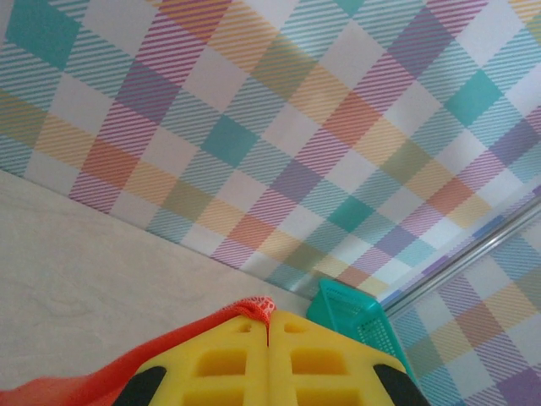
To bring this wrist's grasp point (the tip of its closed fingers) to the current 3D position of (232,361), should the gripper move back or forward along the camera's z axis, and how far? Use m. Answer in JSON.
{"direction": "back", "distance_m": 0.022}

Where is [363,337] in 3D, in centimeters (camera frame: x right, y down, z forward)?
(29.2, 40.0, 98.8)

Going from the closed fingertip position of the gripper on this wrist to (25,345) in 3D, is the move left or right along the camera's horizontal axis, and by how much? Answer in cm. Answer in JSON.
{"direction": "left", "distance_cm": 34.6}

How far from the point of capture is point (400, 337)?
1.01 metres

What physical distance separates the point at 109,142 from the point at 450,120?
0.69 meters

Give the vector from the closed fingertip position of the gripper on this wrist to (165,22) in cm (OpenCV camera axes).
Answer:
(-16.1, -32.6, 43.3)

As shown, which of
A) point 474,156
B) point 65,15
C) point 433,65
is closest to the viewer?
point 65,15

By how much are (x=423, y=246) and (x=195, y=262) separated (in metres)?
0.62

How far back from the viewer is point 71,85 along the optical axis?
22.41 inches

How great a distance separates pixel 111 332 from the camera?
0.56 metres

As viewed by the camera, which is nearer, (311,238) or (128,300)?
(128,300)

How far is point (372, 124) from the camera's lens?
2.198 feet

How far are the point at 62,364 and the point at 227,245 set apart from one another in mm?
424

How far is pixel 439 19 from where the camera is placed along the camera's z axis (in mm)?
563

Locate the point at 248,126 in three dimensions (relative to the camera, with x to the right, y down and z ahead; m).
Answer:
(-0.032, -0.151, 0.647)

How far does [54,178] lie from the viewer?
673 millimetres

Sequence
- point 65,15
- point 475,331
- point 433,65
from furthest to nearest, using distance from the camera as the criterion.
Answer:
1. point 475,331
2. point 433,65
3. point 65,15

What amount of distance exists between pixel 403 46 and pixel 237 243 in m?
0.55

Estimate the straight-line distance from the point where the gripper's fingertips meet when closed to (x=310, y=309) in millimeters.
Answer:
858

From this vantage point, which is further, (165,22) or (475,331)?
(475,331)

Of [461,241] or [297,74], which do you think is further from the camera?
[461,241]

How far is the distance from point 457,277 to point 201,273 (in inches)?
28.49

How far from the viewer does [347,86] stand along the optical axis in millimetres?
617

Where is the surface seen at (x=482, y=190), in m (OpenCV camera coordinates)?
(0.534, -0.033, 0.810)

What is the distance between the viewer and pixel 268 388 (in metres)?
0.06

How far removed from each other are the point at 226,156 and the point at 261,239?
248mm

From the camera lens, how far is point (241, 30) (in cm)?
54.3
